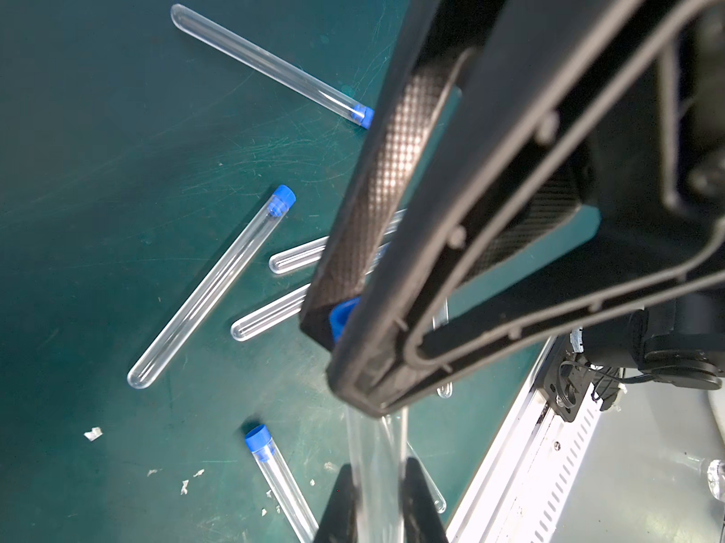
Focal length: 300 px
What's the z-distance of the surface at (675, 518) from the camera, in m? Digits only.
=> 0.413
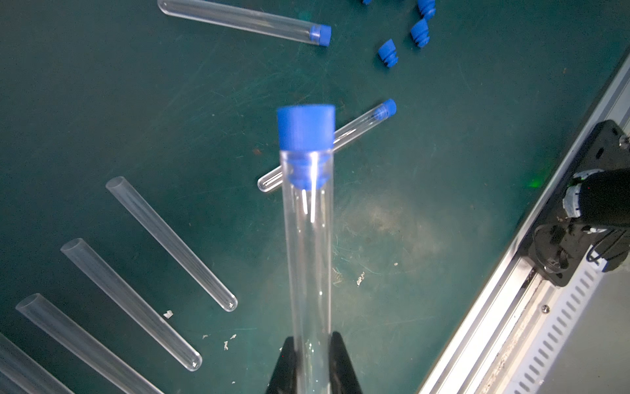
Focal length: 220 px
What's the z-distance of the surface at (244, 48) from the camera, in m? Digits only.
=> 0.213
